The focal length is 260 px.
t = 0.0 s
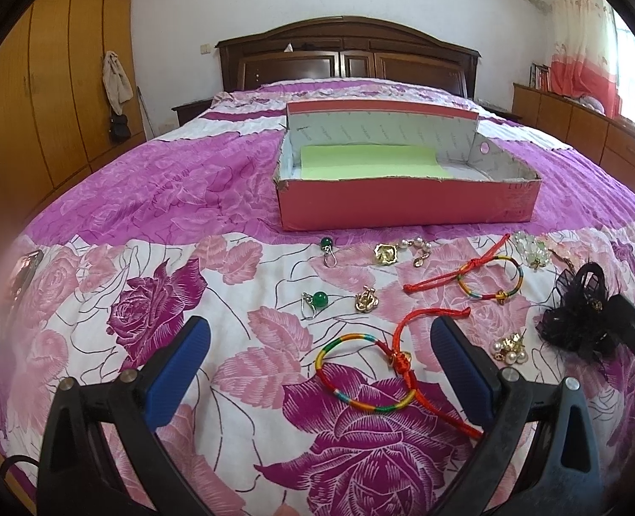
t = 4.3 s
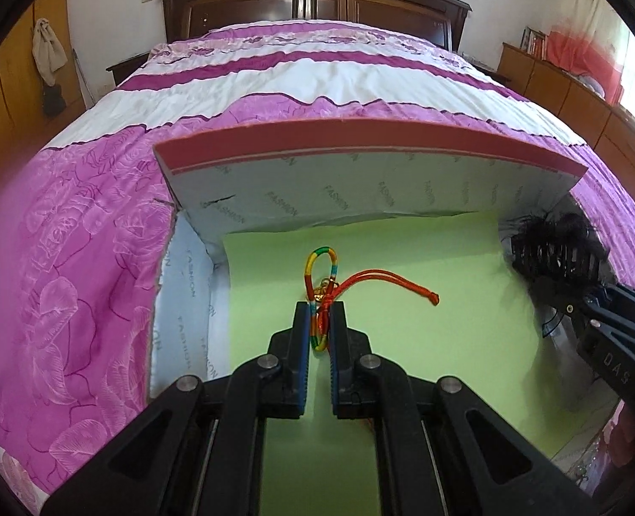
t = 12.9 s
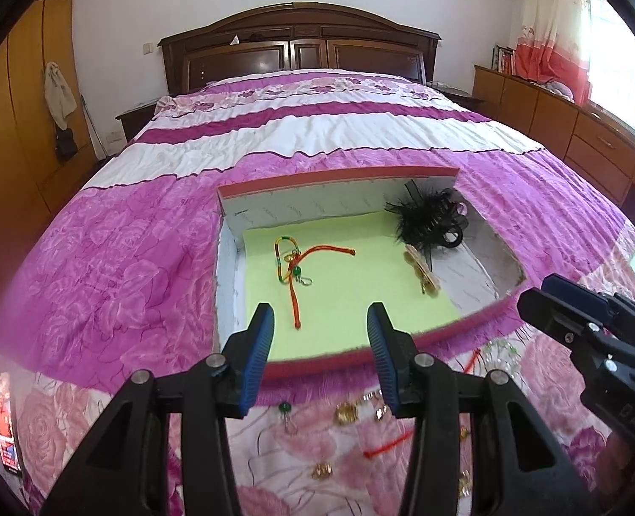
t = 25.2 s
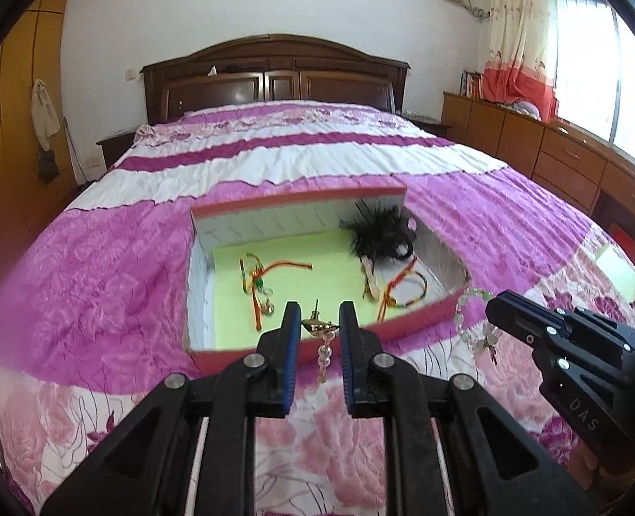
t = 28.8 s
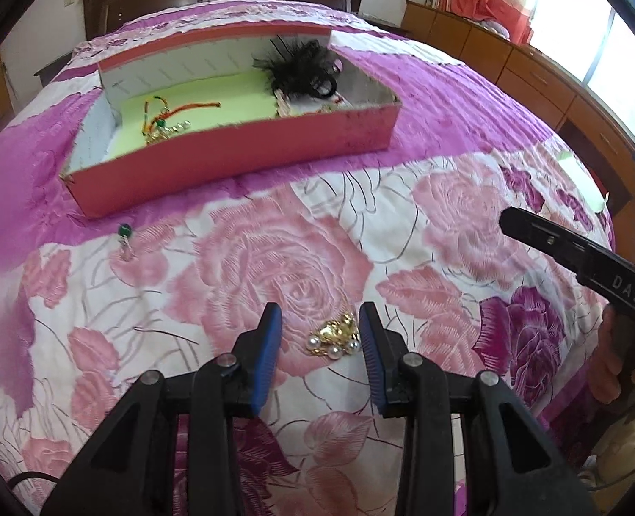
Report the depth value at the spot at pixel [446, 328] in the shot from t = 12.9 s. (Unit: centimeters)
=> approx. 17.5 cm
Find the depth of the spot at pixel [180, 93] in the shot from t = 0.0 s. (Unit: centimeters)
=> approx. 165.0 cm
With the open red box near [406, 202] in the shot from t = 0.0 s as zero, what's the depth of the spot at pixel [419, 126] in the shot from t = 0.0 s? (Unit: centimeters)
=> approx. 10.0 cm
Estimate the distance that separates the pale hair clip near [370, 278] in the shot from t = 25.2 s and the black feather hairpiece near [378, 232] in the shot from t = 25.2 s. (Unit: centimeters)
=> approx. 6.3 cm
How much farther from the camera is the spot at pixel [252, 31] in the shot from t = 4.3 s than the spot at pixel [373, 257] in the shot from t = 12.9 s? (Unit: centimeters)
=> 54.1 cm
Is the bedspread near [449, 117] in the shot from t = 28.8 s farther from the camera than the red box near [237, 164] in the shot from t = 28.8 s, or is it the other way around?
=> the bedspread
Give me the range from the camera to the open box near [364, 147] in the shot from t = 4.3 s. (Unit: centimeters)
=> approx. 9.8 cm
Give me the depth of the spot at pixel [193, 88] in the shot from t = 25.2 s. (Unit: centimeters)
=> approx. 136.2 cm
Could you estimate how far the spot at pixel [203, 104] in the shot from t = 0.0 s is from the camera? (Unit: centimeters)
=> approx. 145.3 cm
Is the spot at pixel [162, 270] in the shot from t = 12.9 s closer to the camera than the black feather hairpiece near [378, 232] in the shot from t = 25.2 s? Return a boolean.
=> true
